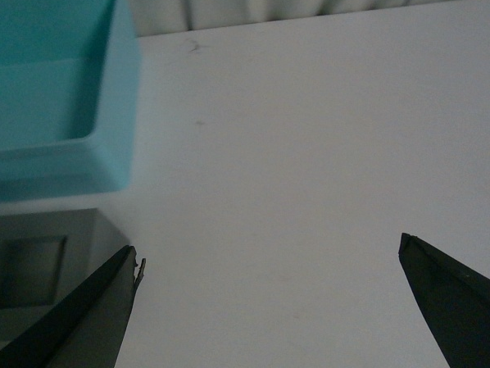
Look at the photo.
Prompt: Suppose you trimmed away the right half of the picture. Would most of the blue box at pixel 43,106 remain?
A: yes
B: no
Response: A

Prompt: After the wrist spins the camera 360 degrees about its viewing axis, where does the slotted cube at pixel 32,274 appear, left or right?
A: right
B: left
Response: B

